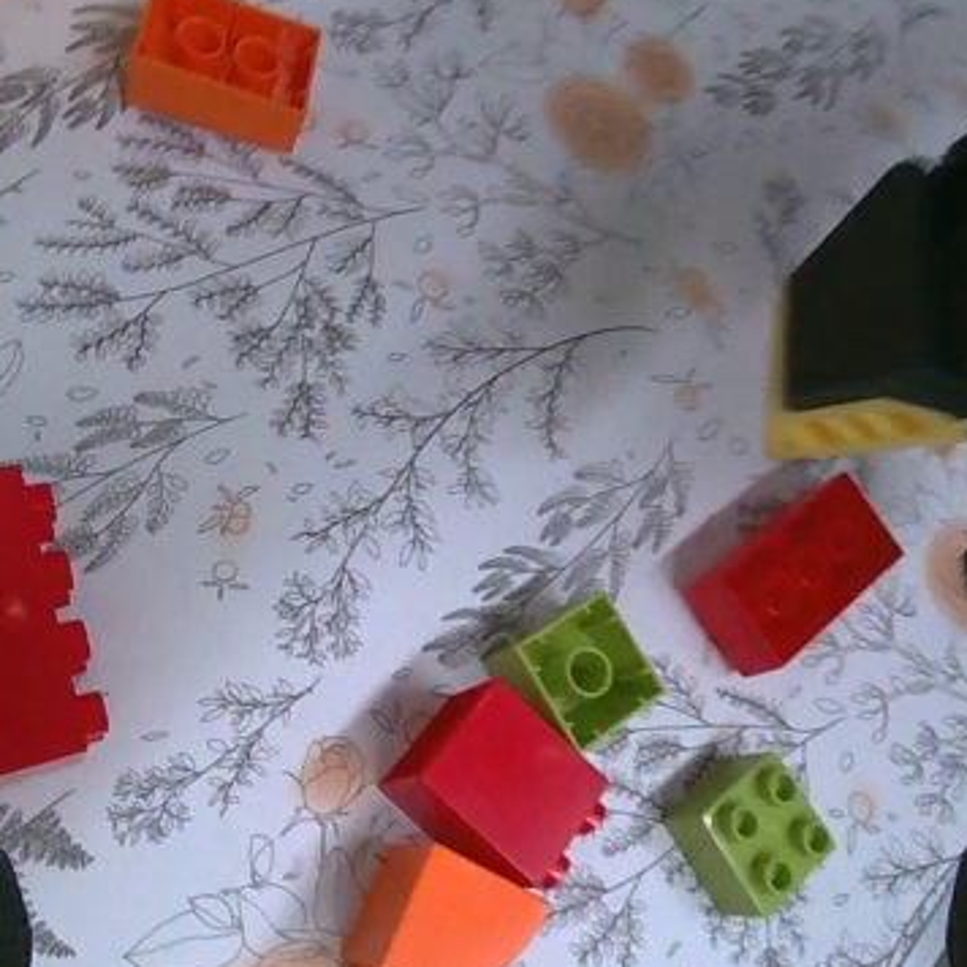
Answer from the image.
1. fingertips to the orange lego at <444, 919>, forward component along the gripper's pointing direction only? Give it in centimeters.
9.8 centimeters along the approach axis.
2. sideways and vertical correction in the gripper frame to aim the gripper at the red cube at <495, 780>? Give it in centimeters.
The in-plane displacement from the gripper axis to the red cube at <495, 780> amounts to 0.5 centimeters to the right and 9.2 centimeters down.
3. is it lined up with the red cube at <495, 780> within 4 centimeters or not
no
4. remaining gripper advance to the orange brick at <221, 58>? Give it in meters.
Roughly 0.246 meters ahead of the tips.
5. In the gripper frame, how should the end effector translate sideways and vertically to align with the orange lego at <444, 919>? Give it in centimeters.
Shift 0.7 centimeters to the left and 11.0 centimeters down.
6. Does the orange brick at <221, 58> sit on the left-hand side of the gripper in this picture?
yes
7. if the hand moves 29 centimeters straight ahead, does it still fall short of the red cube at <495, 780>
no
